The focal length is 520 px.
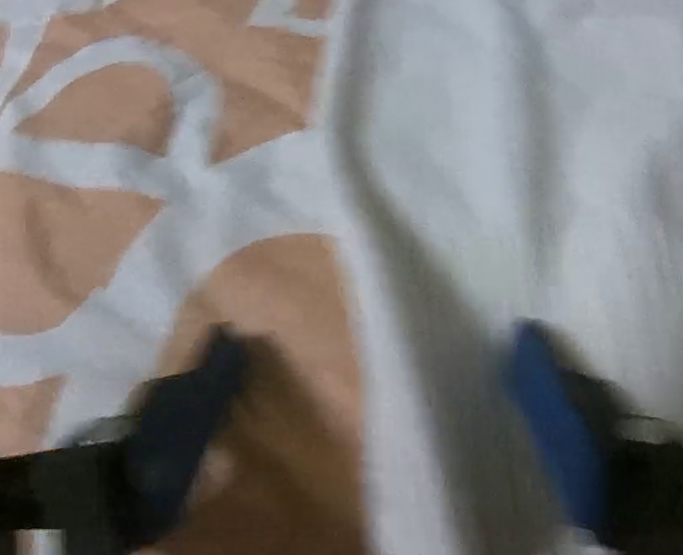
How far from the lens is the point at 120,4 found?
0.215 m

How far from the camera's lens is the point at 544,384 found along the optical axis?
9.6 cm

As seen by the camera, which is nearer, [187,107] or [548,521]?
[548,521]

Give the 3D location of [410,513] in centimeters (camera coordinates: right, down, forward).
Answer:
(1.4, 5.2, 10.4)

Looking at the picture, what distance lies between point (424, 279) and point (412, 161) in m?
0.041

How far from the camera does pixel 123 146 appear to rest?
16.2 cm

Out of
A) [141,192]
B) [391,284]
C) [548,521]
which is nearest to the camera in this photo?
[548,521]

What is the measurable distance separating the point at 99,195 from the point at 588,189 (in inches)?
5.87

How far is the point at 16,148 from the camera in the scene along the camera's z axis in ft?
0.539

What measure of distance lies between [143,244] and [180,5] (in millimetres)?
137

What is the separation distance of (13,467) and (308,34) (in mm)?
184

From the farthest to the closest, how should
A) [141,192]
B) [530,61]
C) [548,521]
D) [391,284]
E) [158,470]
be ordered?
[530,61] > [141,192] > [391,284] > [548,521] > [158,470]

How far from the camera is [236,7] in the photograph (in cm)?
20.7

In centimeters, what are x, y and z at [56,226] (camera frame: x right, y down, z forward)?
(-9.0, -1.3, 14.5)

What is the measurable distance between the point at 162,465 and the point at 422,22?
0.182 m

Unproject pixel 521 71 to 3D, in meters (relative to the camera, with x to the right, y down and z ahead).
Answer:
(0.065, -0.073, 0.167)

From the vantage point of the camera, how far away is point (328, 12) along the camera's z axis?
20.2 centimetres

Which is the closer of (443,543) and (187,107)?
(443,543)

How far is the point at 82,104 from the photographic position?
0.176 meters

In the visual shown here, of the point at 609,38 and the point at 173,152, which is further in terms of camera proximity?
the point at 609,38

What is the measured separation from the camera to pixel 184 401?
0.306ft

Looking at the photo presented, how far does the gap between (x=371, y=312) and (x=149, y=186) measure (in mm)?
82

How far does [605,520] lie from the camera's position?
65 millimetres
